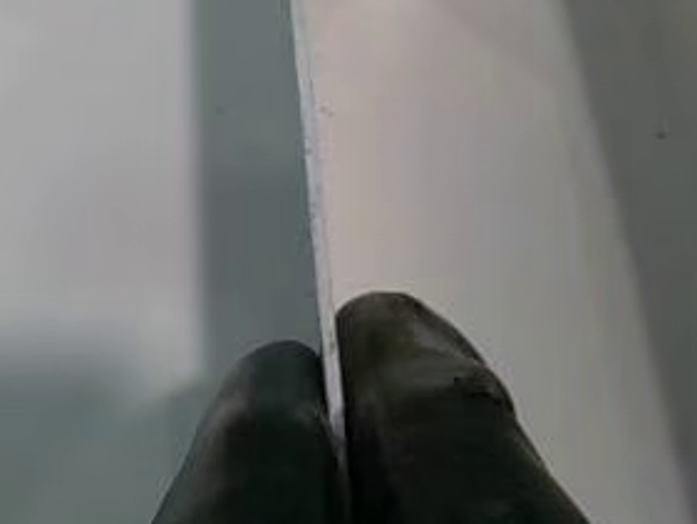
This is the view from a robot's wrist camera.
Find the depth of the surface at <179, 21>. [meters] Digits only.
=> 0.164
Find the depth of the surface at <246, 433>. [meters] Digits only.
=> 0.072
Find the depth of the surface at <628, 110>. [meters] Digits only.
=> 0.140
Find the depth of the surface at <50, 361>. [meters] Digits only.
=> 0.134
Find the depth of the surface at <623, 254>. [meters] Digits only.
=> 0.131
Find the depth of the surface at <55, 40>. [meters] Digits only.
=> 0.166
